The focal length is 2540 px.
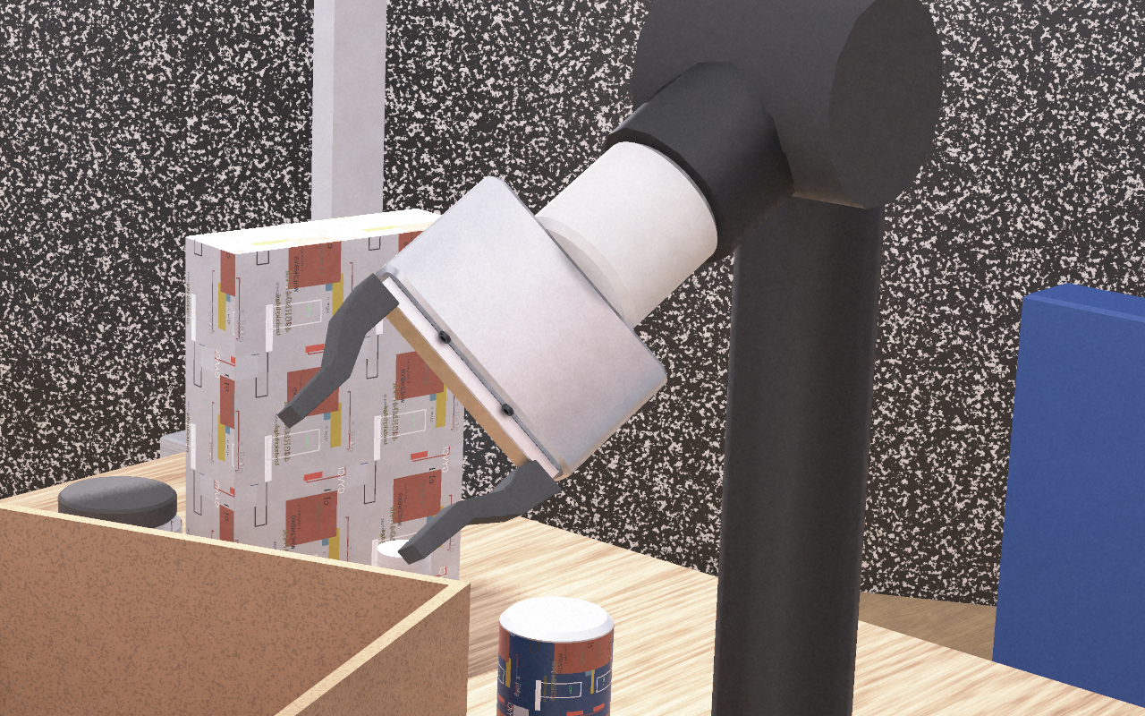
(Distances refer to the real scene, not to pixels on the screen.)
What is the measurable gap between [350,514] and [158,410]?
306.0 centimetres

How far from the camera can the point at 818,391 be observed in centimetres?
107.9

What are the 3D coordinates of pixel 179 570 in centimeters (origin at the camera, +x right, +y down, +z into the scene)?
(-22.0, 11.9, 142.2)

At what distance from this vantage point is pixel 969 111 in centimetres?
416.0

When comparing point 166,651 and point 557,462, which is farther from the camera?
point 166,651

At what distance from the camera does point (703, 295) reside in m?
4.33

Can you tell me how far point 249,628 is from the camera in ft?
4.64

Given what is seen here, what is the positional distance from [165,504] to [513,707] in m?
0.28

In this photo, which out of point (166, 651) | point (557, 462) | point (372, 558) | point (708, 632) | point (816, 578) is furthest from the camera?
point (708, 632)

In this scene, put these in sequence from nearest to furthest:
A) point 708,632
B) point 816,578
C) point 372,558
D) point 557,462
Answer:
point 557,462, point 816,578, point 372,558, point 708,632

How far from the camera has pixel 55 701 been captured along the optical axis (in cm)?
147.4

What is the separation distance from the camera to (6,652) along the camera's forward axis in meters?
1.48

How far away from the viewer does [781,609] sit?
1.10m

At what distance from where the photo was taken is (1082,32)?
409.2 cm

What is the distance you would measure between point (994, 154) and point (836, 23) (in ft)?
10.84

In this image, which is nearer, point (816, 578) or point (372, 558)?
point (816, 578)

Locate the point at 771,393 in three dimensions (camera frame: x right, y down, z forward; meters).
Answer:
(0.085, 0.015, 1.083)

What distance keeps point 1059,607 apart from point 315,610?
1139 millimetres

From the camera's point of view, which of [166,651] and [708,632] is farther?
[708,632]

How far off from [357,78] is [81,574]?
291.6cm

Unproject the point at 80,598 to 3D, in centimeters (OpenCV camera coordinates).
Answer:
(-28.1, 13.7, 145.1)

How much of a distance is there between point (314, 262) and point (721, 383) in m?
2.86

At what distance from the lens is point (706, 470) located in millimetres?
4401
